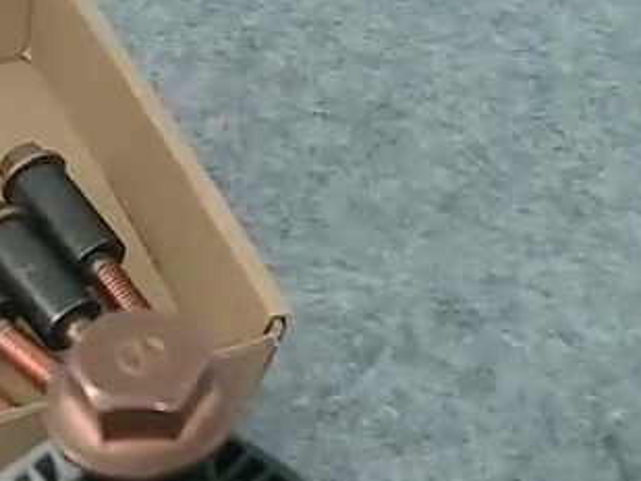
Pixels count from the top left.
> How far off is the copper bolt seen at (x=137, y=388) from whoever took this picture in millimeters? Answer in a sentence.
The depth is 107mm.
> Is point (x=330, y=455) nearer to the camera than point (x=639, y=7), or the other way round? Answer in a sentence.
The closer one is point (x=330, y=455).
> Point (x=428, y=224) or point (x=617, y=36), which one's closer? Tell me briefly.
point (x=428, y=224)
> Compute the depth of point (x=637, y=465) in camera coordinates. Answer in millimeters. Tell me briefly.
293mm from the camera.
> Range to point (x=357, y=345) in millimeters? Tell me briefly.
Around 303mm.
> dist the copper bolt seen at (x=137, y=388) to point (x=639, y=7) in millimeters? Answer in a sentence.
They're about 405mm apart.
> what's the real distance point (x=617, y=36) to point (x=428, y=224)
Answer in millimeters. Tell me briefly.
About 153mm.
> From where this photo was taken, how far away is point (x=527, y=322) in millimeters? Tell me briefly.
Close to 327mm.
